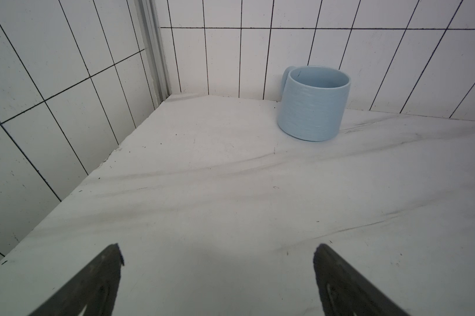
The grey-blue cup at (x=320, y=125) sits 30cm from the camera.
The longest visible dimension of the grey-blue cup at (x=320, y=125) is 13cm.
